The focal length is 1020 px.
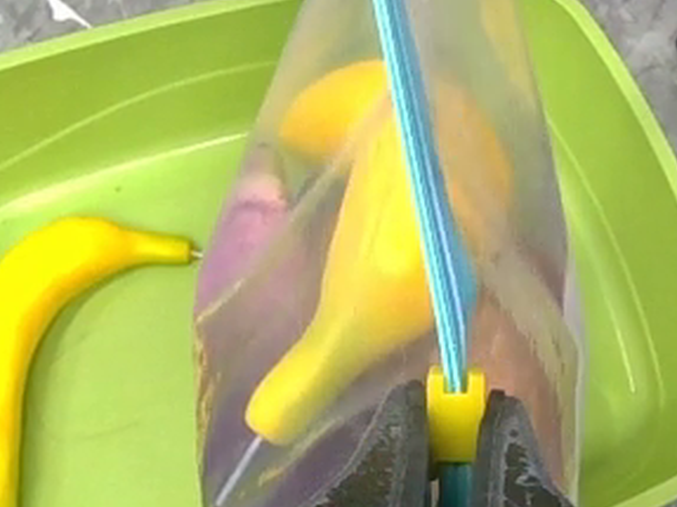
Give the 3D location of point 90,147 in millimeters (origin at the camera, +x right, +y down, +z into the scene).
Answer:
(-117, -51, 525)

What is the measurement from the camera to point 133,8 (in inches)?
22.92

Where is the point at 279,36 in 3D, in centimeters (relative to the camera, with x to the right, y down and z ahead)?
(-2.6, -10.3, 50.3)

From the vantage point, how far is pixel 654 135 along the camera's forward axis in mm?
452

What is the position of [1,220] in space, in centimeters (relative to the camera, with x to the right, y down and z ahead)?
(-15.9, -1.5, 52.5)

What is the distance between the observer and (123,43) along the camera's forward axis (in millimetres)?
481

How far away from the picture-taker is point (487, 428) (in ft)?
0.404

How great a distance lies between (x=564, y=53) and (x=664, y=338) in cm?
14.8

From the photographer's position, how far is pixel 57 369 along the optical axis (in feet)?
1.626

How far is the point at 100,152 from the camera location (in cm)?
52.7

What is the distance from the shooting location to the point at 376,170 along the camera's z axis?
188mm

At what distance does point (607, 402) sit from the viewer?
479 mm

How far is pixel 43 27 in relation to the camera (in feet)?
1.896

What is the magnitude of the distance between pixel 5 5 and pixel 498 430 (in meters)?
0.524

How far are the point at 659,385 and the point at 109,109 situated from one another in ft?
0.965

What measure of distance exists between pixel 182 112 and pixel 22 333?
0.433 ft
